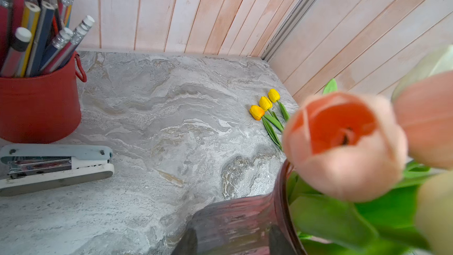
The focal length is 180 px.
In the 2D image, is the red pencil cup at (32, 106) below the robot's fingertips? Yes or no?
no
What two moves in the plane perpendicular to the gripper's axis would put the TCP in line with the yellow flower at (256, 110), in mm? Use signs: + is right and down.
[63, 79]
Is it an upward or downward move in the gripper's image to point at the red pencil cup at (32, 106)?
up
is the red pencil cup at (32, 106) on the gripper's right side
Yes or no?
no
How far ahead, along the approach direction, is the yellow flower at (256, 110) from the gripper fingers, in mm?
396
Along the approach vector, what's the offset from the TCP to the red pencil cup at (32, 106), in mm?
115
